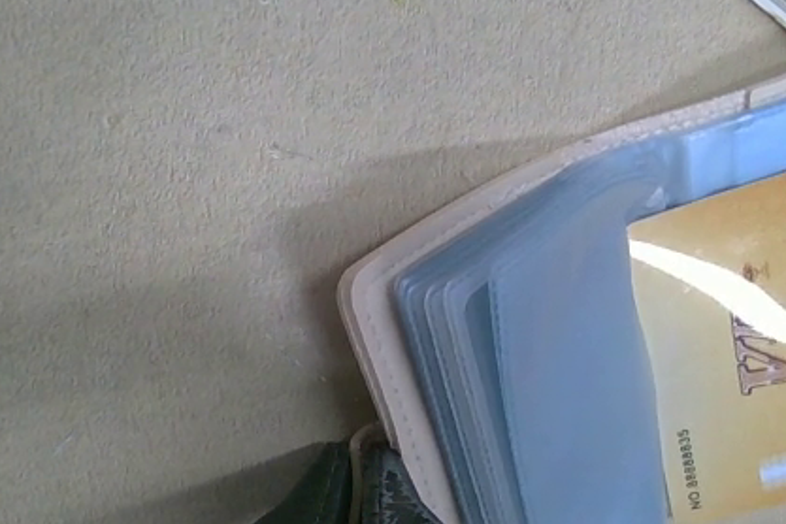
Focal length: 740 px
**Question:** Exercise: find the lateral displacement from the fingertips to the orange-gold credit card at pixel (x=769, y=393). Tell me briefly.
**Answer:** That's 9.5 cm to the right.

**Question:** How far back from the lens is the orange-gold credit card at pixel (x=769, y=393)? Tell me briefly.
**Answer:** 17.1 cm from the camera.

